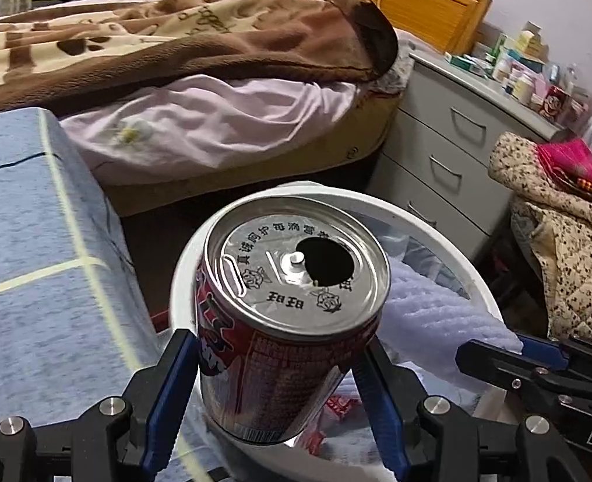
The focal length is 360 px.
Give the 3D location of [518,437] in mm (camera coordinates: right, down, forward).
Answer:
(55, 47, 65)

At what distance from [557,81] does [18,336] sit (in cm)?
116.3

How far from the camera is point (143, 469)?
0.061 m

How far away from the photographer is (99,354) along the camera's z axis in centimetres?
16.6

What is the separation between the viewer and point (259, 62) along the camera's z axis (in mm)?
658

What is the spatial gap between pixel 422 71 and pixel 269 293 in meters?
0.879

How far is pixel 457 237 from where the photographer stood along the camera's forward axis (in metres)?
0.855

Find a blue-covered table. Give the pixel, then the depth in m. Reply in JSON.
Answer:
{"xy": [6, 243], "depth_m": 0.194}

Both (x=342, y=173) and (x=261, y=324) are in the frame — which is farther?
(x=342, y=173)

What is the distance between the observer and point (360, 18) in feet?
2.390

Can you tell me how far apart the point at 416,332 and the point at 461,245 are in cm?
76.9

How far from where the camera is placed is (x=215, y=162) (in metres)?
0.592

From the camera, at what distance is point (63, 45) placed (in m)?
0.638

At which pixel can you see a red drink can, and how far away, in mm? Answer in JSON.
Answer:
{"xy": [280, 334], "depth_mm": 77}

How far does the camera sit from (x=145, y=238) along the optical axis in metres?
0.741

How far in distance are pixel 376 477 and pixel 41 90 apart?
594mm

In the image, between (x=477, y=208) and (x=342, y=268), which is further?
(x=477, y=208)

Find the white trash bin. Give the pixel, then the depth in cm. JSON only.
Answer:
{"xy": [186, 265], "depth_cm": 21.7}

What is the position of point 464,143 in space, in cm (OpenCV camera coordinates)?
(40.0, -23.0, 76.1)

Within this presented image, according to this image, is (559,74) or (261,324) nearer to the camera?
(261,324)
